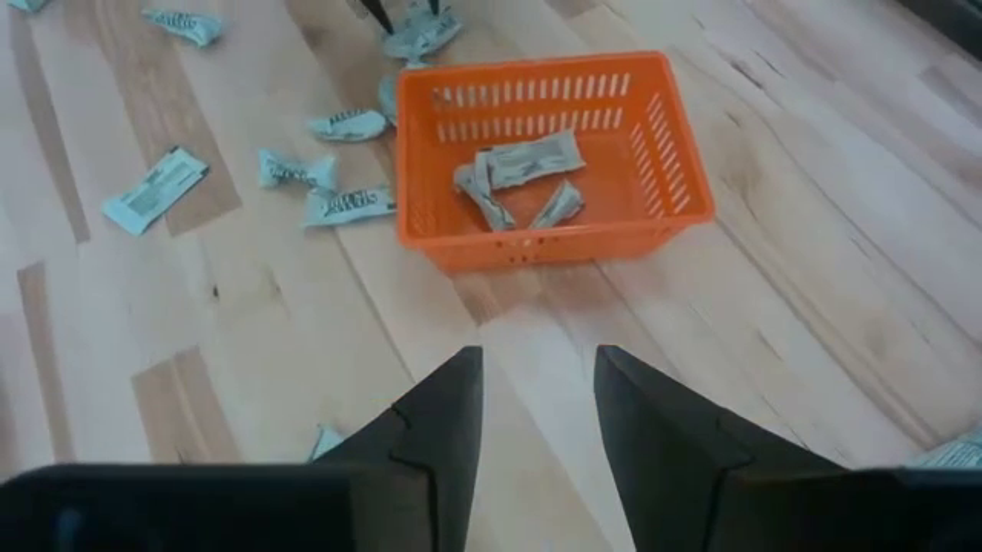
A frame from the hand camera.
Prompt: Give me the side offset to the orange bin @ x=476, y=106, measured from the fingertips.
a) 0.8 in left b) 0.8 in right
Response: a

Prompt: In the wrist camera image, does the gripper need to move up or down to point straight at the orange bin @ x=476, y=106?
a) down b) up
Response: b

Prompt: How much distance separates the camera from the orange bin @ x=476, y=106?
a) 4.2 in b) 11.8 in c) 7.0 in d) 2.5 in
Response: b

